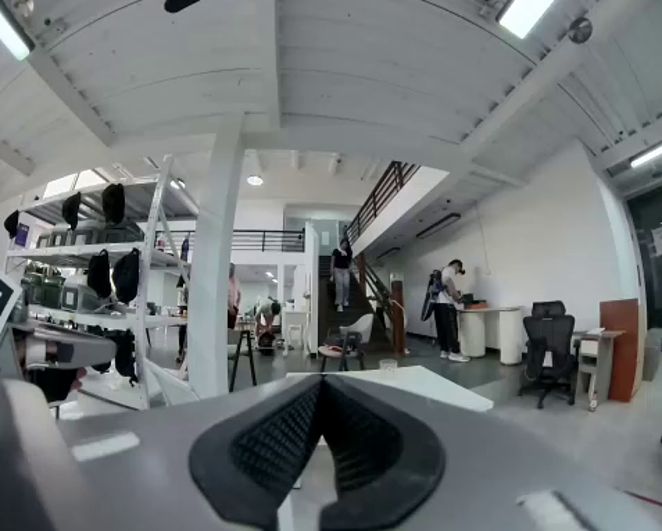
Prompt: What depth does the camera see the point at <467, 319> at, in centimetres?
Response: 283.8 cm

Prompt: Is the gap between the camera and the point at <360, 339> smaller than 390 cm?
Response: yes

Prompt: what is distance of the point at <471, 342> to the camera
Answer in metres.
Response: 2.725 m

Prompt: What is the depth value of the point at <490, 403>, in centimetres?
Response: 57.6 cm

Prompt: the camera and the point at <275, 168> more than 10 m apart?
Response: no

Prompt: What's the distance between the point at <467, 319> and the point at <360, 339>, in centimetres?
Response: 216.5 cm

